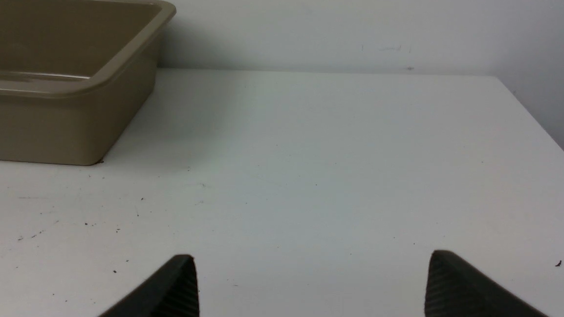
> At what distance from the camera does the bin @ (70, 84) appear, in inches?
13.2 in
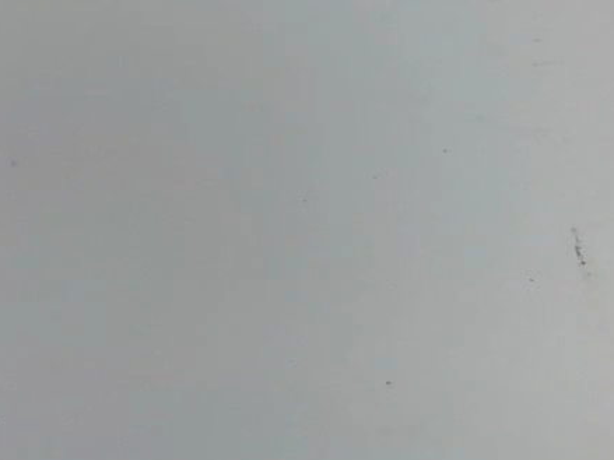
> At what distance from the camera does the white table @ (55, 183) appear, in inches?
15.0 in
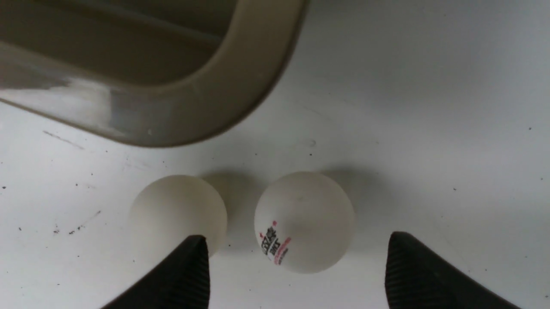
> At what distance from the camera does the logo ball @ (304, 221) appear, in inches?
5.5 in
